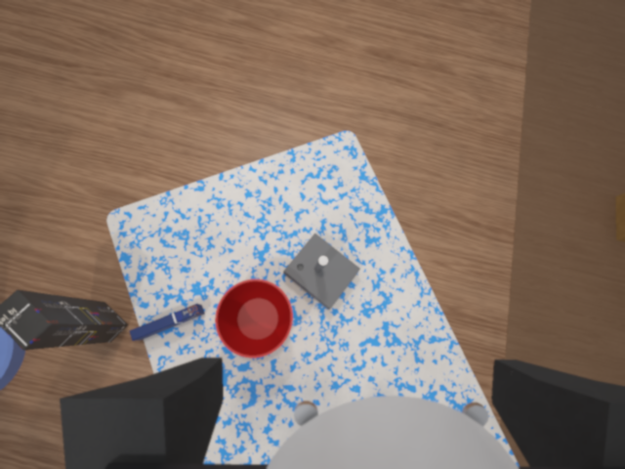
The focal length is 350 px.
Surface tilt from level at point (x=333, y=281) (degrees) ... 0
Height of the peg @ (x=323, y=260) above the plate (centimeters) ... 4.5
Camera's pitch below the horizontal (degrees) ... 75
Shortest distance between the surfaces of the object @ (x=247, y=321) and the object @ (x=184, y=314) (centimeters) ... 2.3
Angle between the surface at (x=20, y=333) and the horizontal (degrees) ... 0
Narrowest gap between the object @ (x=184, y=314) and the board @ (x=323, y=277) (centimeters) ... 9.0
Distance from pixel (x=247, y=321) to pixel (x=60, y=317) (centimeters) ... 16.1
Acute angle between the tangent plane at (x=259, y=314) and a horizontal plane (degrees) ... 0
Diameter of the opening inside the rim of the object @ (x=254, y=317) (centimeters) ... 6.4
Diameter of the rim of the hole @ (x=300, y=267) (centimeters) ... 0.8
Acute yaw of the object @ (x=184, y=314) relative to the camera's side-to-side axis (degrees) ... 23
